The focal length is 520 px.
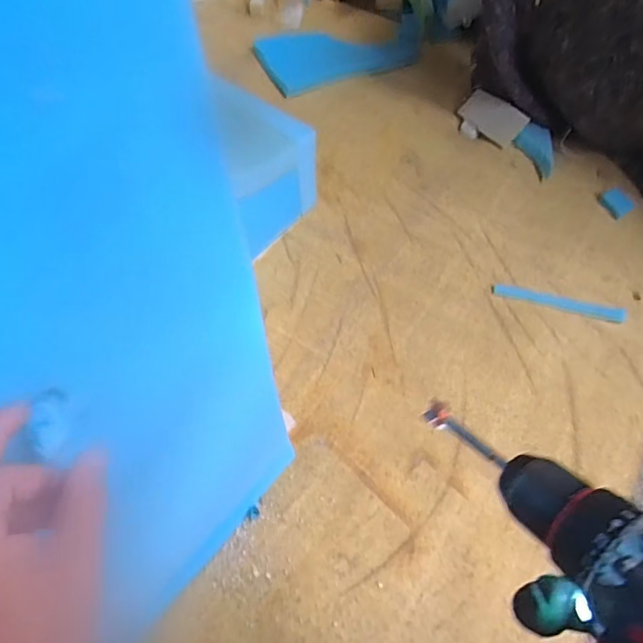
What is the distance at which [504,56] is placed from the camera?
1076 mm

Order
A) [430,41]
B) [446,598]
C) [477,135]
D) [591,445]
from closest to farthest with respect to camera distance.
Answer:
[446,598], [591,445], [477,135], [430,41]

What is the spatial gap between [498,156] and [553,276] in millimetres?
322

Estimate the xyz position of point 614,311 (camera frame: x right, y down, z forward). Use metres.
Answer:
(0.541, -0.019, 0.967)

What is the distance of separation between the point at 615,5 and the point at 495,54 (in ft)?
0.79

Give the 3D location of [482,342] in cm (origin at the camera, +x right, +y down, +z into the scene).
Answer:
(29.0, 3.7, 94.3)

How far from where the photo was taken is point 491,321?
3.146 feet

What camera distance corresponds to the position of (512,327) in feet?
3.13

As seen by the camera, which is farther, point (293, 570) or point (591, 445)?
point (591, 445)

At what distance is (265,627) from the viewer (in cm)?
69.7

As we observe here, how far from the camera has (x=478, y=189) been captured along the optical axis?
112.3 centimetres

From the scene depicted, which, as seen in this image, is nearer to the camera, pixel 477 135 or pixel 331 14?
pixel 477 135

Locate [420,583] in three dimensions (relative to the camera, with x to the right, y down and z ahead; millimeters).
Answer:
(138, 367, 733)

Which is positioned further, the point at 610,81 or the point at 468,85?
the point at 468,85

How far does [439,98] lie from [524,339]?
668mm

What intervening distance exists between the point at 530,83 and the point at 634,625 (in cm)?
113.6

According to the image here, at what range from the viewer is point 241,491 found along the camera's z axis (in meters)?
0.78

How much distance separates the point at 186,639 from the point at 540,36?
1183 millimetres

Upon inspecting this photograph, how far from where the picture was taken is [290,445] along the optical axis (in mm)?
798

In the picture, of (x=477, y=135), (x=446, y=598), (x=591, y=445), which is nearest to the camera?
(x=446, y=598)

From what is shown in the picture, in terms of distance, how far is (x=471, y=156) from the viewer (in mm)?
1174

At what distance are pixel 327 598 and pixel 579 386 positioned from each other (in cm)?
54.2

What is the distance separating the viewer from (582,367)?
921 millimetres
